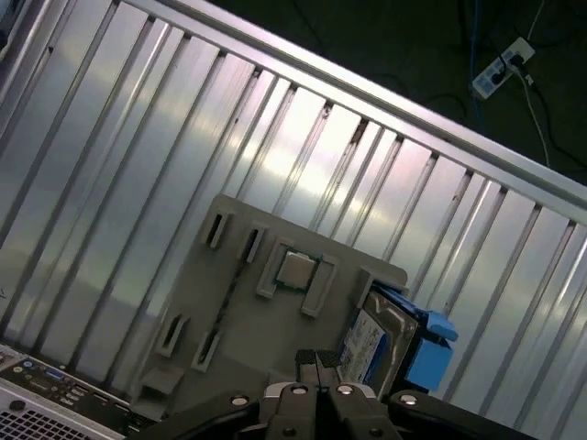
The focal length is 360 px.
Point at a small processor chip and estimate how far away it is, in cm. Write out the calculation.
Position in the image: (295, 269)
Edges: (290, 286), (303, 254)
Span in the image = sqrt((303 - 290)^2 + (286 - 254)^2) = 35 px
Physical span: about 3.3 cm
Distance from the camera = focal length * physical span / span in the image = 360 * 3.3 / 35 = 33.9 cm
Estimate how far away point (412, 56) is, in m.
1.20
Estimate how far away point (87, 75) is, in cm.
36.4
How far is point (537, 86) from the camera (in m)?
1.21
